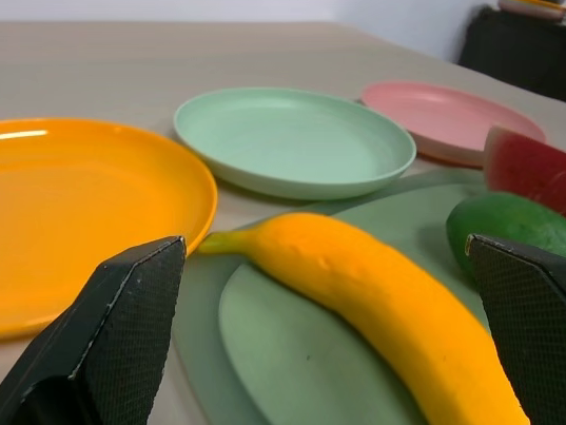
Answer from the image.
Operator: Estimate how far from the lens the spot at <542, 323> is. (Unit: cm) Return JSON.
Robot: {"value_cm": 7.2}
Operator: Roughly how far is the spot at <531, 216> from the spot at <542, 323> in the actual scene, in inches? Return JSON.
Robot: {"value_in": 6.7}
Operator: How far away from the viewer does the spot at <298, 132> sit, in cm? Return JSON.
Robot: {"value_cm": 38.2}
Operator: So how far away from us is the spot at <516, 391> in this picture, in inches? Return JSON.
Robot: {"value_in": 3.2}
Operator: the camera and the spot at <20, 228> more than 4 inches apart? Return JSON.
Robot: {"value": true}
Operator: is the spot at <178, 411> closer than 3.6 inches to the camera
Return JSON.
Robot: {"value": false}
